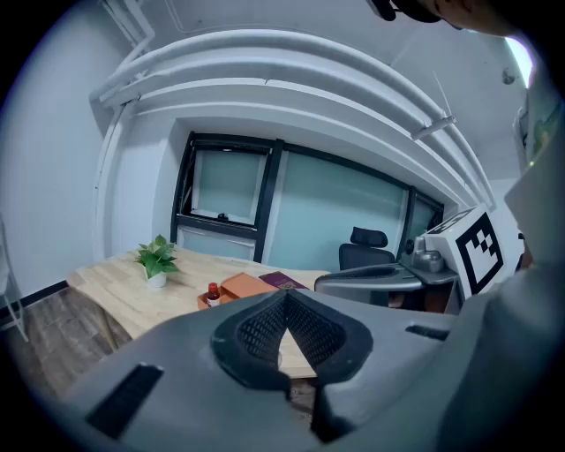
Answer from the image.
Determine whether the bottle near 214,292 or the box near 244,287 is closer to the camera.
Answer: bottle
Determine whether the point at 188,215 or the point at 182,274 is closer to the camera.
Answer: point at 182,274
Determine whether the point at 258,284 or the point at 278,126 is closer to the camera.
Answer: point at 258,284
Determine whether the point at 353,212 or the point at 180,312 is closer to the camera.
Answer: point at 180,312
